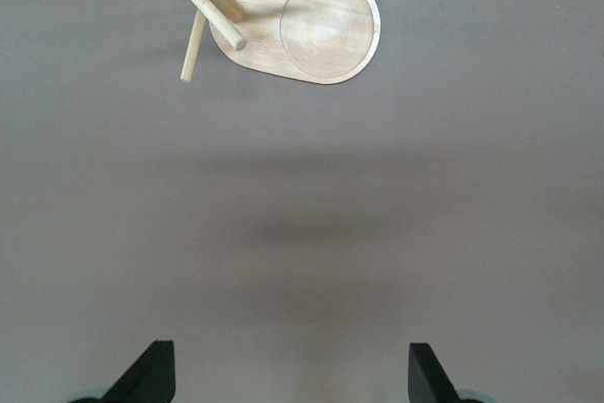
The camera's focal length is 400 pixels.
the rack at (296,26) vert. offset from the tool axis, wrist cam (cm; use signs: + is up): +25
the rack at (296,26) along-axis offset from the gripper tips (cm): 36
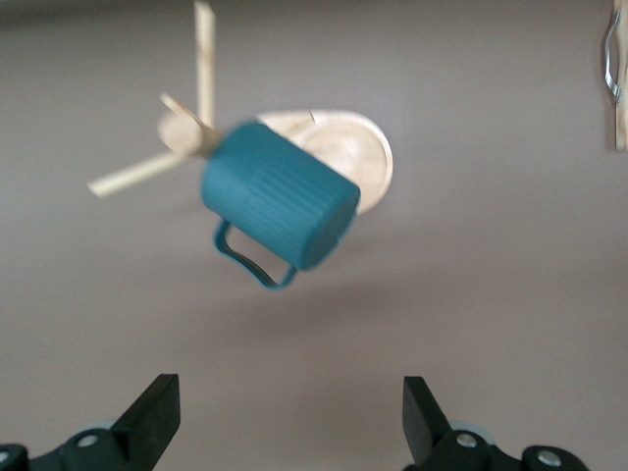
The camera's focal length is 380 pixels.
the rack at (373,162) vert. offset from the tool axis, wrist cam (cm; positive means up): +13
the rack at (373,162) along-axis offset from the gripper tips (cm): 35
